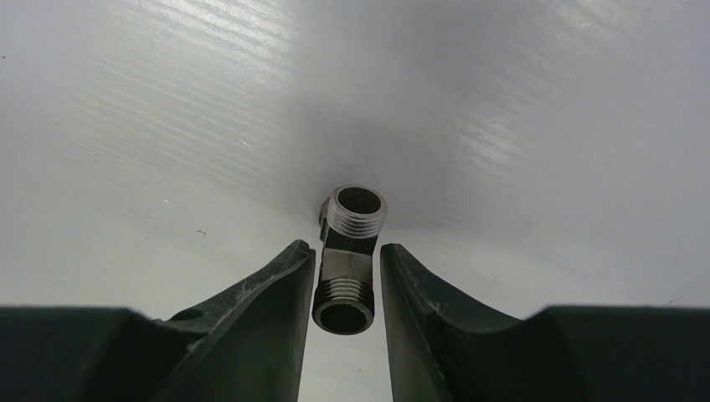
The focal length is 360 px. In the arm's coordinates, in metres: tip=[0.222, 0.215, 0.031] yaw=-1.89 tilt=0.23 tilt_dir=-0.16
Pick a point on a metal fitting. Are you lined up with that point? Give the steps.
Metal fitting: at (353, 211)
Where the gripper would land: (346, 243)
Error right in the image ≈ 0.003 m
Error up in the image ≈ 0.022 m
Image right, in the arm's axes = (cos(yaw), sin(yaw)) = (cos(-1.89), sin(-1.89)) = (-0.314, -0.949)
Image up, in the arm's axes = (-sin(yaw), cos(yaw)) = (0.949, -0.314)
Move = error right × image right + error up × image up = 0.003 × (-0.314, -0.949) + 0.022 × (0.949, -0.314) = (0.020, -0.010) m
New position = tip + move = (0.222, 0.215) + (0.020, -0.010) = (0.242, 0.205) m
Length of the move = √(0.020² + (-0.010)²) = 0.022 m
Lined up (within 0.02 m)? 0.022 ≥ 0.02, so no
